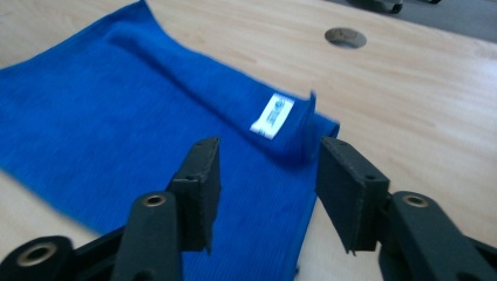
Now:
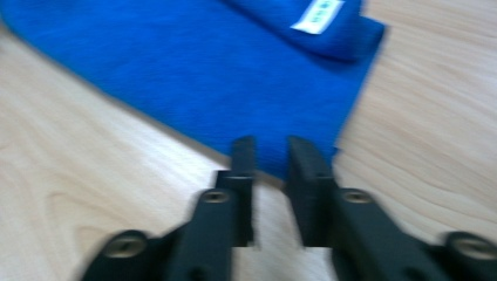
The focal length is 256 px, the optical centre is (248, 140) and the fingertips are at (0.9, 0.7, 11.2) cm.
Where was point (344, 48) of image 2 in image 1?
[299, 149]
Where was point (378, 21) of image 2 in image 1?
[329, 119]
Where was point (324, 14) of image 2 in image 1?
[277, 115]
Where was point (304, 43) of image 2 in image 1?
[261, 143]
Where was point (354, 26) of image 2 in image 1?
[308, 126]
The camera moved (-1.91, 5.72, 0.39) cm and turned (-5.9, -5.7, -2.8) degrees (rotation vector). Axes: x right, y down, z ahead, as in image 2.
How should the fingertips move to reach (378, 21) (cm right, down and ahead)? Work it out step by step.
Match in image 1: (329, 119)
Lens distortion: small
Without the rotation = (329, 119) rotated by (5.9, 5.7, 2.8) degrees = (361, 96)
Disparity in y = 96 - 21 = 75 px
Pixels from centre = 96 - 140 = -44 px
Depth = (focal length * move down - pixels from centre * move ahead) / disparity = (256 * 5.72 - (-44) * 0.39) / 75 = (1464.32 - (-17.16)) / 75 = 1481.48 / 75 = 19.8 cm
Right of the camera = (x - centre x) * depth / focal length = (378 - 248) * 19.8 / 256 = 10.1 cm
Down from the camera = (y - centre y) * depth / focal length = (21 - 140) * 19.8 / 256 = -9.2 cm
From the fingertips = (right, down, depth) - fingertips = (10.1, -9.2, 19.8) - (0.9, 0.7, 11.2) = (9.2, -9.9, 8.6) cm
Would closing now pinch that exact spot? no
